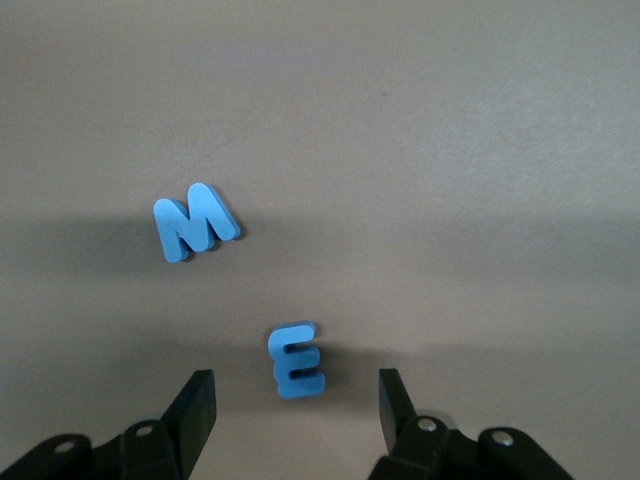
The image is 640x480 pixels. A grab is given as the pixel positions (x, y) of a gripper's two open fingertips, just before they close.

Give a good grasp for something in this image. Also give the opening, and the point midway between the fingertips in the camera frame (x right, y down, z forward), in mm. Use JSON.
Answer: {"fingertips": [[174, 170], [216, 269]], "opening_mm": 54, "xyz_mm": [-64, -10, 195]}

